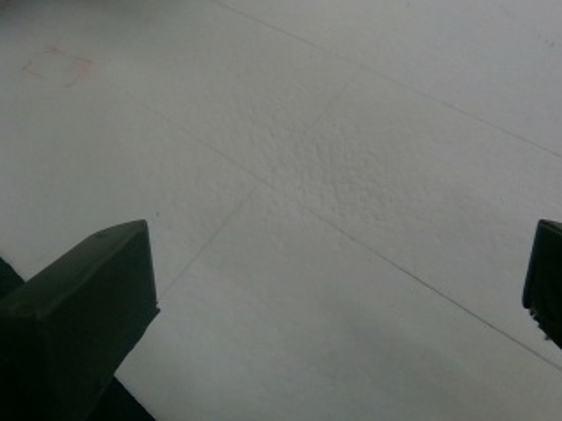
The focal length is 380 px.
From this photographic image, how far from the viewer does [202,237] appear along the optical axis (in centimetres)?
19.1

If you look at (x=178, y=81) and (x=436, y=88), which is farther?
(x=178, y=81)

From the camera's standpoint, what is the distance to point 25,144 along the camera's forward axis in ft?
0.769

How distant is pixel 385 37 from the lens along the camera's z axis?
230mm

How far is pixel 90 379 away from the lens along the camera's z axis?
0.068 metres

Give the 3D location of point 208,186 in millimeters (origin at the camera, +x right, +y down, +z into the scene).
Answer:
(-38, -12, 203)

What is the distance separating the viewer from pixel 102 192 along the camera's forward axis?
21.2cm

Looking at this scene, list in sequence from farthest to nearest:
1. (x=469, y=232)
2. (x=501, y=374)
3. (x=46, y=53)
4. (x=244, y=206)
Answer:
(x=46, y=53)
(x=244, y=206)
(x=469, y=232)
(x=501, y=374)

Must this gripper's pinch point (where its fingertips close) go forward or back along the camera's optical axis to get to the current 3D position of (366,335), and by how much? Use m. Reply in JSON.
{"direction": "forward", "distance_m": 0.048}

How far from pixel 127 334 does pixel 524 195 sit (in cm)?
17.8

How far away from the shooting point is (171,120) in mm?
226

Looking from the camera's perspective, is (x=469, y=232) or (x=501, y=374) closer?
(x=501, y=374)

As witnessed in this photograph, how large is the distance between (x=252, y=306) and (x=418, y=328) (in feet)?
0.239

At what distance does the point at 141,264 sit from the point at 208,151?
0.443 feet

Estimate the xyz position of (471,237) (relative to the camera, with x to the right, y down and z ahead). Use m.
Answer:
(0.088, 0.013, 0.170)

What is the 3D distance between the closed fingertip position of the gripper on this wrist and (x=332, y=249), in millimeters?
68

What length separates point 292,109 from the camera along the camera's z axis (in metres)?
0.217

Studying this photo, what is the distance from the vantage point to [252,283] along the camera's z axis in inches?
6.97

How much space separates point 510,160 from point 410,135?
50 mm

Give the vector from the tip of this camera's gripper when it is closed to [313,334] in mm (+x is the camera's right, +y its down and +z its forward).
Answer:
(-1, 47, 51)

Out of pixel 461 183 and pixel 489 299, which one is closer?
pixel 489 299

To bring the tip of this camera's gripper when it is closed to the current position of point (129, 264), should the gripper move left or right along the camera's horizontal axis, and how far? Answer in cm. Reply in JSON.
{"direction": "left", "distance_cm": 4.7}

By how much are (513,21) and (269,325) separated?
22.7cm

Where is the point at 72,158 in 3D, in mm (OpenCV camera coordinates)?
(-118, -30, 224)

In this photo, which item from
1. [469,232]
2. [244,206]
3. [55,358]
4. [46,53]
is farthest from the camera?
[46,53]

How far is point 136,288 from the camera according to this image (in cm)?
8.3

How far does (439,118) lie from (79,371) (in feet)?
0.639
